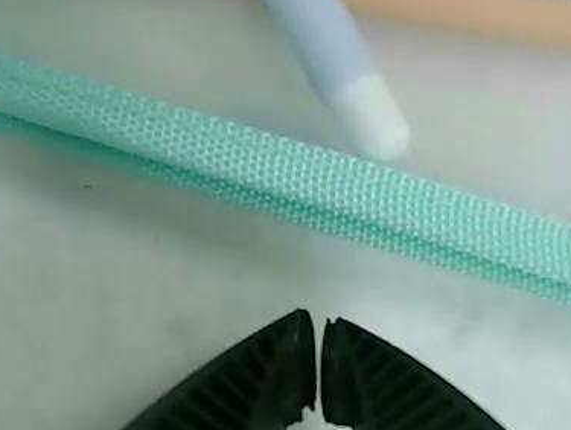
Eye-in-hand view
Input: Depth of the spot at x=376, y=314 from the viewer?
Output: Approximately 16 cm
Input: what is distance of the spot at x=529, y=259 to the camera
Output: Approximately 13 cm
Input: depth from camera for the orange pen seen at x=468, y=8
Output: Approximately 16 cm
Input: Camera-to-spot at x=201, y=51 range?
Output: Approximately 17 cm
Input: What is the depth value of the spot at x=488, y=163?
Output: Approximately 16 cm
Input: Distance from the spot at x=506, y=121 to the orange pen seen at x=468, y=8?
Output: Approximately 3 cm
